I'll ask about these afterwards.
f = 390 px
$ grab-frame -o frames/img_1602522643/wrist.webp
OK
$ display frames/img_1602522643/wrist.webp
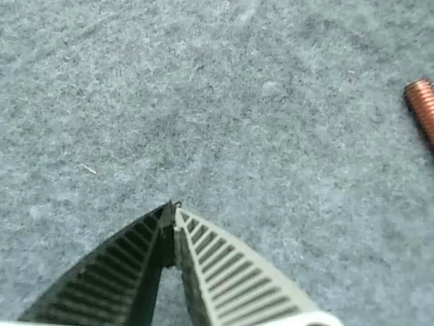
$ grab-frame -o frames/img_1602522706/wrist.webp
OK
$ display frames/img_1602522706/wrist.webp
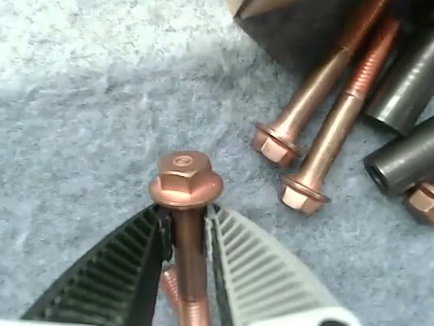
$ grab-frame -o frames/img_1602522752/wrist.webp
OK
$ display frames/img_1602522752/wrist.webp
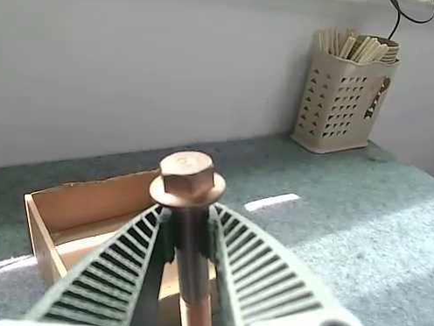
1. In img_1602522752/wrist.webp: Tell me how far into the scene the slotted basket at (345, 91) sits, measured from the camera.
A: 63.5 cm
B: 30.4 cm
A: 63.5 cm
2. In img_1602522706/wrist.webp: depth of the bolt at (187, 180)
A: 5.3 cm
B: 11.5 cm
B: 11.5 cm
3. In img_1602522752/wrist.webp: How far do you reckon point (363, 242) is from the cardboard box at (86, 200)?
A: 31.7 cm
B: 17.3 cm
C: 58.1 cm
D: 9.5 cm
A: 31.7 cm
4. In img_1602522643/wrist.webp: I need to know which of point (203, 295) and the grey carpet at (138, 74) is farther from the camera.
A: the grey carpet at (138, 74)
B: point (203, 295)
A: the grey carpet at (138, 74)
